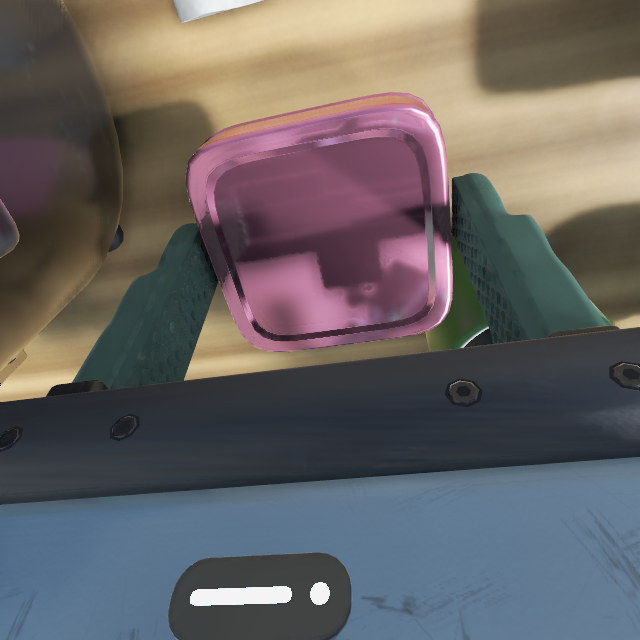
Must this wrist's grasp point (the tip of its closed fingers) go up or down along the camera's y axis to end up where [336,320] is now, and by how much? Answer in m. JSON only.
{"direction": "down", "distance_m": 0.032}

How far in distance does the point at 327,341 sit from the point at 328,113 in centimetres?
7.5

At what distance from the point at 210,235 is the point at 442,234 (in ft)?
0.234

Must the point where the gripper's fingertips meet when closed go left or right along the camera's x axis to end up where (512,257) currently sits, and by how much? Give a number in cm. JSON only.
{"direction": "right", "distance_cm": 4.1}

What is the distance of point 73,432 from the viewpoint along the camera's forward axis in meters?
0.069

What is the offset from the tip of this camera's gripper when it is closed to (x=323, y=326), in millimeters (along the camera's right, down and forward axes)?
(-1, 34, 6)

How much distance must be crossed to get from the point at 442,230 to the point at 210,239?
71 mm

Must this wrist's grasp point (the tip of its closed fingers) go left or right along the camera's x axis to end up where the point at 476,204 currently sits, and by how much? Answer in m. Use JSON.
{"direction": "right", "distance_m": 0.040}

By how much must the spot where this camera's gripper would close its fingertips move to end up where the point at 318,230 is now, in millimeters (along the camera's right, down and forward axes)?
(-3, 4, -14)

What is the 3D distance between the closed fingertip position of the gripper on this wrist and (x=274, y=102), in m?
0.113

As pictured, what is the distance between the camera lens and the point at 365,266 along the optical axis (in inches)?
5.55

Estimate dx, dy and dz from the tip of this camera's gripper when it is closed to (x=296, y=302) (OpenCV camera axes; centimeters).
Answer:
(-1.1, 2.6, 0.1)

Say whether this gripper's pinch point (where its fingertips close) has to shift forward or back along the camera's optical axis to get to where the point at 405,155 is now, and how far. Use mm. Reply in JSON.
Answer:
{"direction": "back", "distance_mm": 28}

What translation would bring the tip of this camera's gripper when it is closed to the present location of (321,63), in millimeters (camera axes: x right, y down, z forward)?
(-2, -93, 65)

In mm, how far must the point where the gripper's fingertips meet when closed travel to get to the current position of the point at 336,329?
36

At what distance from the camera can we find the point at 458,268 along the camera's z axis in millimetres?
223

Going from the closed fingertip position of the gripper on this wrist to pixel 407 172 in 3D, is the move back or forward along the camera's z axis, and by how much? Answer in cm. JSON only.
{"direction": "back", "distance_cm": 2.5}

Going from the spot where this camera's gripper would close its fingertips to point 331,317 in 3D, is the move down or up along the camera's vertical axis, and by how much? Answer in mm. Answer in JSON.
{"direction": "down", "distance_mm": 31}

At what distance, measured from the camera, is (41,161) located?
0.540 ft

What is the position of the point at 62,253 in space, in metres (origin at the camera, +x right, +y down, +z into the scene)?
(-0.110, -0.028, 0.187)
